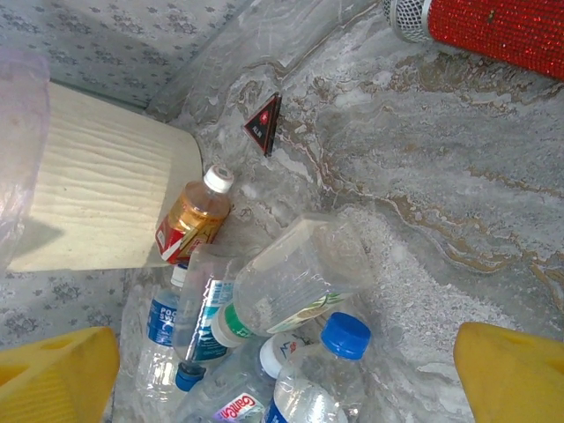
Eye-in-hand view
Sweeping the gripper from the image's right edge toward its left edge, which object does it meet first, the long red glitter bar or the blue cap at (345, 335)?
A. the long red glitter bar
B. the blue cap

A.

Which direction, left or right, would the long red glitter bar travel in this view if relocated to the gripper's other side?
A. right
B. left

B.

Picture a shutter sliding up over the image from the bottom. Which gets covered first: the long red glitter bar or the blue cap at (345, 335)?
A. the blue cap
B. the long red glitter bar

A.

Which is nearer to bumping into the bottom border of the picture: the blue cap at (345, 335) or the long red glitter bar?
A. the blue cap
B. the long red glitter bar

A.

